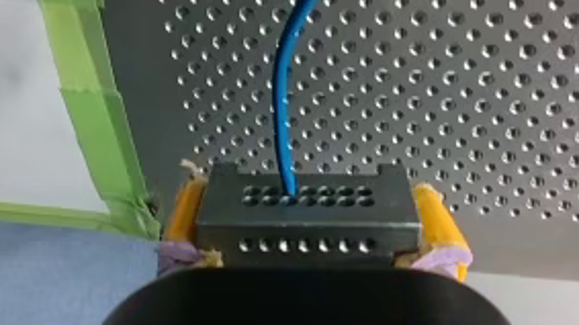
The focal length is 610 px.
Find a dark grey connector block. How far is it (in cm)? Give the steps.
Pixel: (305, 209)
Edge pixels: (197, 214), (418, 217)
Apparent size = √((418 − 197)² + (217 − 214)²) = 221 px
Physical size ≈ 4.4 cm
Depth = focal length × physical size / apparent size = 610 × 4.4 / 221 = 12.1 cm
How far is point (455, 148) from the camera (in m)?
0.395
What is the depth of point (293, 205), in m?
0.125
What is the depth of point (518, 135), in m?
0.382
